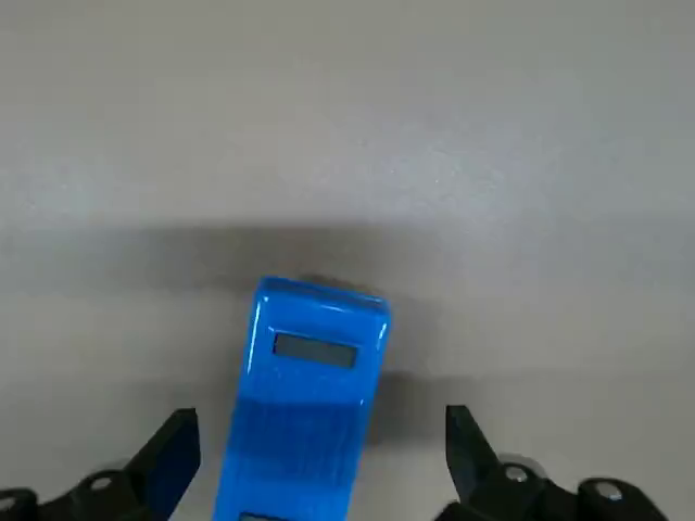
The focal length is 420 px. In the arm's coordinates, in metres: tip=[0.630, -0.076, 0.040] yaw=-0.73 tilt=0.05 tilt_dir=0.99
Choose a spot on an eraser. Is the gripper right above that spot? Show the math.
Eraser: pixel (306, 396)
Going straight down, the gripper lands at: (325, 409)
Offset right in the image ≈ -0.007 m
Offset up in the image ≈ 0.006 m
Image right, in the arm's axes = (cos(yaw), sin(yaw)) = (cos(-0.73), sin(-0.73)) = (0.745, -0.667)
Image up, in the arm's axes = (-sin(yaw), cos(yaw)) = (0.667, 0.745)
Move = offset right * image right + offset up * image up = -0.007 * (0.745, -0.667) + 0.006 * (0.667, 0.745) = (-0.001, 0.009) m
Target = tip + move = (0.630, -0.076) + (-0.001, 0.009) = (0.629, -0.067) m
Length of the move = sqrt((-0.001)^2 + 0.009^2) = 0.009 m
Lined up (within 0.02 m)? 0.009 < 0.02, so yes
